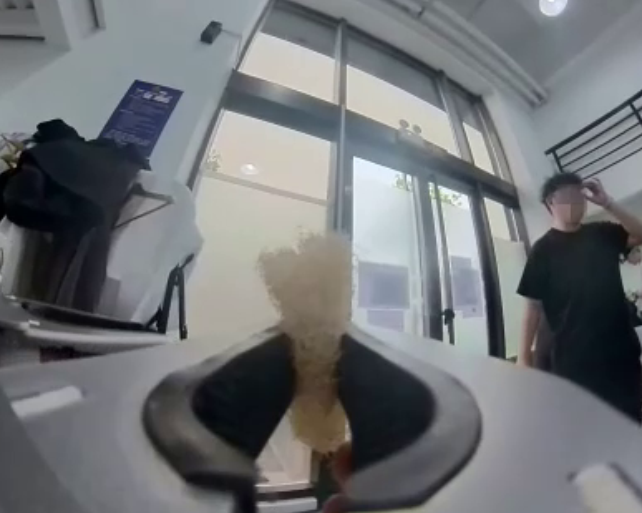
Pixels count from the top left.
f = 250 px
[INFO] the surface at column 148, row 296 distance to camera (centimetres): 64.7
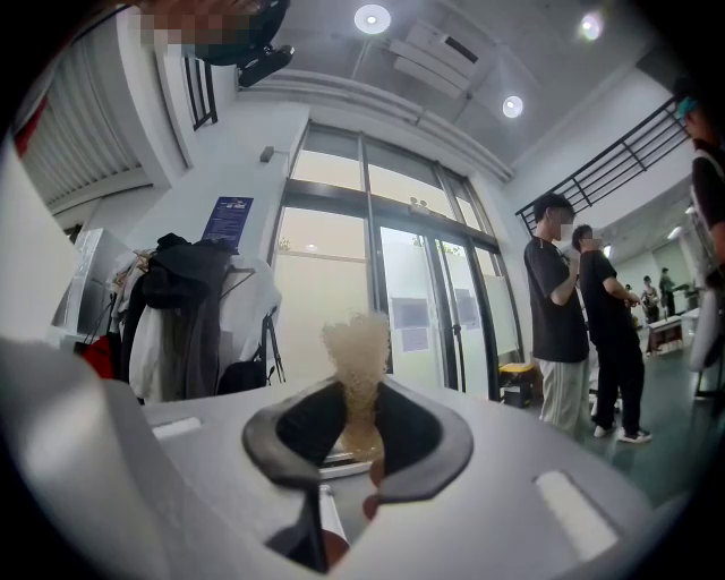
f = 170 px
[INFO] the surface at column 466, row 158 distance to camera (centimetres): 288.4
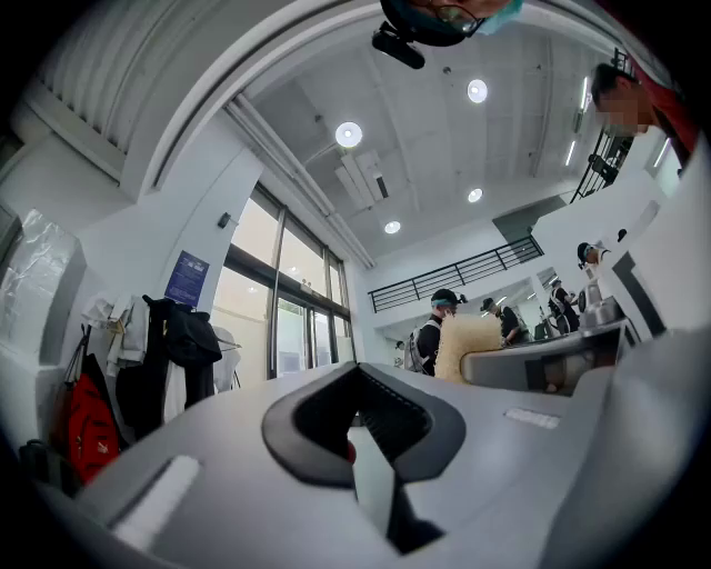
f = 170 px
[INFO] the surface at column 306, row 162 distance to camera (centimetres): 307.1
